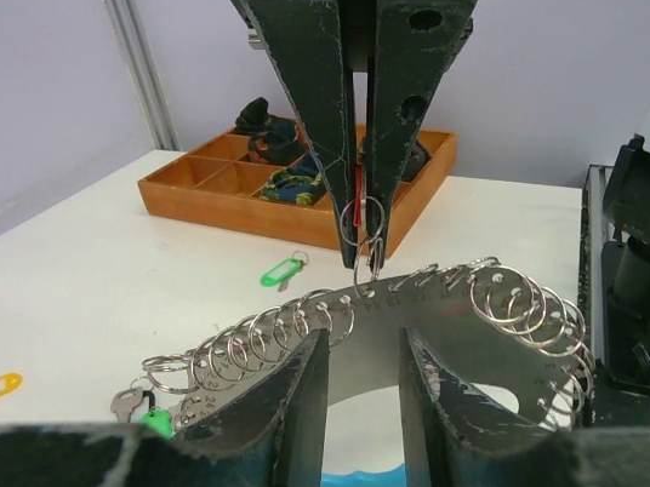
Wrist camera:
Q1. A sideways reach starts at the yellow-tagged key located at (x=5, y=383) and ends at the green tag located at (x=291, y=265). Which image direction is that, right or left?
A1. Right

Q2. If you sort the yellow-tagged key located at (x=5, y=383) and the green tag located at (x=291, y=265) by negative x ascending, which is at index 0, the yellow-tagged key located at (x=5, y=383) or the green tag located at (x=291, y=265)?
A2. The green tag

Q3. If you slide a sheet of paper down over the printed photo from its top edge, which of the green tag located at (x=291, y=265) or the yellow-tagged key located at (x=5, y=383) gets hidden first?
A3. The green tag

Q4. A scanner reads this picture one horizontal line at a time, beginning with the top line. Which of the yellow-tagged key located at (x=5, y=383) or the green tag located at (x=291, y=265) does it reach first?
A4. The green tag

